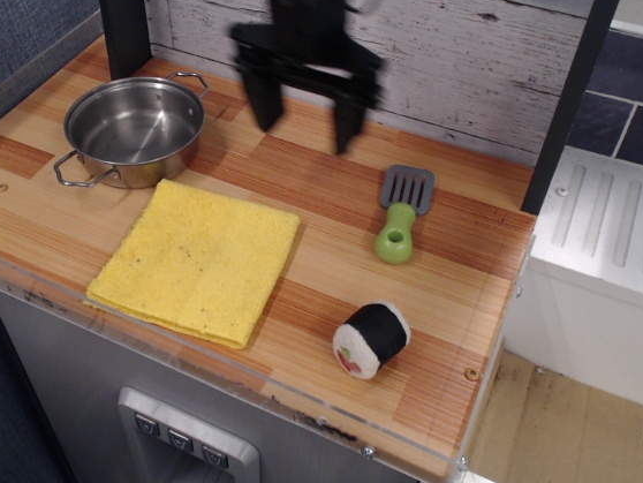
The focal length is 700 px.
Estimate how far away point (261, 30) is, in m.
0.43
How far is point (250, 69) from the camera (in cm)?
43.5
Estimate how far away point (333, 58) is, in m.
0.40
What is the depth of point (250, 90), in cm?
44.7
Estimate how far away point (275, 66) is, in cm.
43.6
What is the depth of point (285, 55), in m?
0.41
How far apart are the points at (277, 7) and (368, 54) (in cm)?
5.9
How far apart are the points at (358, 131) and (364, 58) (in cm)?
6.2
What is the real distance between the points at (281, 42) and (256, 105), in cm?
5.7
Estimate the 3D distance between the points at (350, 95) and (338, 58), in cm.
2.2
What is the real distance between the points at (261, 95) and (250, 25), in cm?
4.3
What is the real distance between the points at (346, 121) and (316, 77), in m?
0.03
